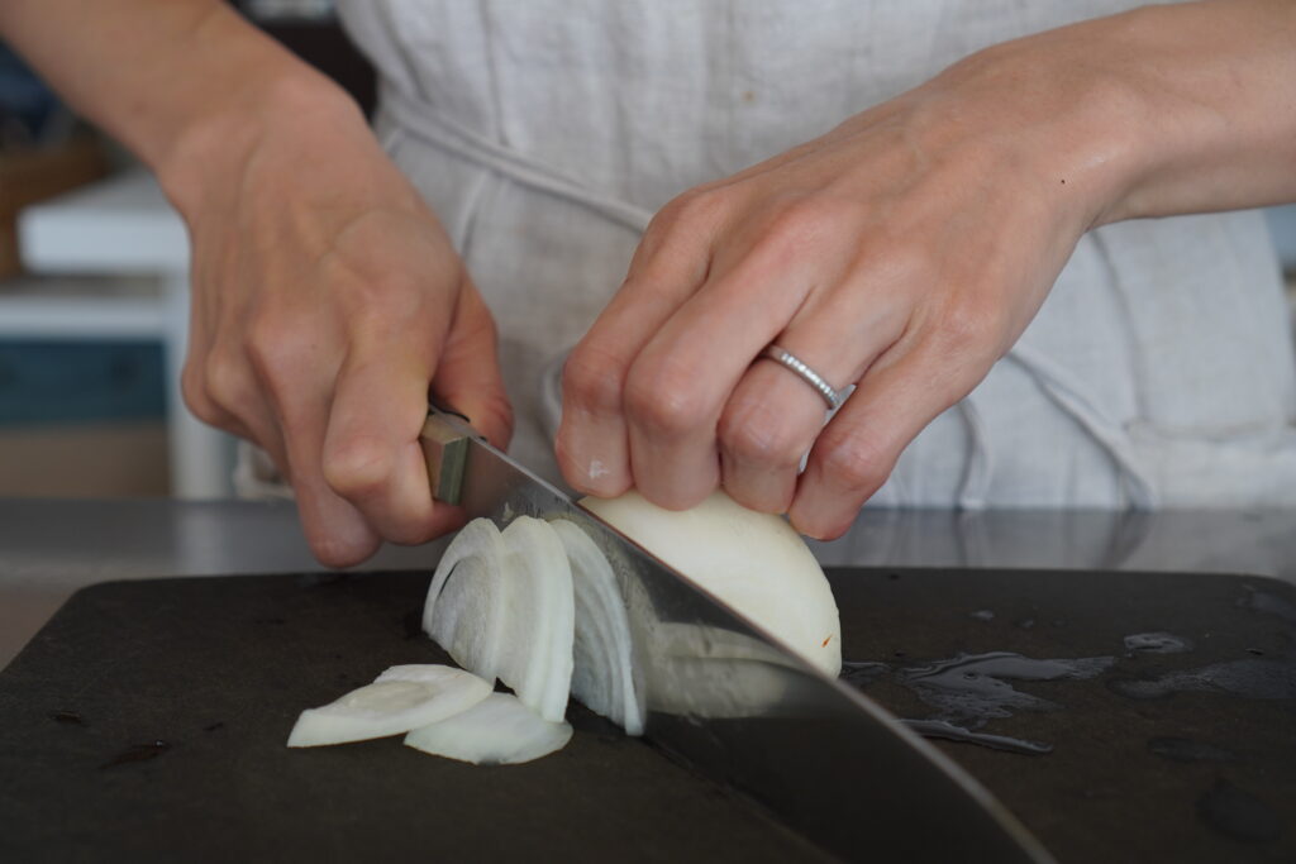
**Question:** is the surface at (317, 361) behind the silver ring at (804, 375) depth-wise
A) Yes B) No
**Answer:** A

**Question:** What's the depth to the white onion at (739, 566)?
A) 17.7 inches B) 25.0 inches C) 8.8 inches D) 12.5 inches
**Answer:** A

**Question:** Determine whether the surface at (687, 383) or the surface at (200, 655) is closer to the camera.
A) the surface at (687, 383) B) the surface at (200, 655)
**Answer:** A

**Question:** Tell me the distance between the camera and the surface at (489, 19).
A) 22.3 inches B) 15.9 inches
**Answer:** A

